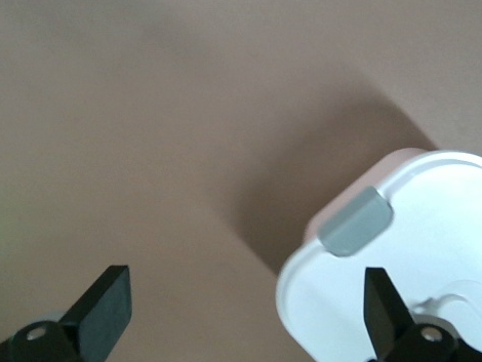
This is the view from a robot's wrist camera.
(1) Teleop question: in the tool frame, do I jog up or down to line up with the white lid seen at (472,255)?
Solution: down
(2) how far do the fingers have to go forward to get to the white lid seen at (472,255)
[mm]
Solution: approximately 169 millimetres
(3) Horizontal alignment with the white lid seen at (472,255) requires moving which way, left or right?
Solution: right
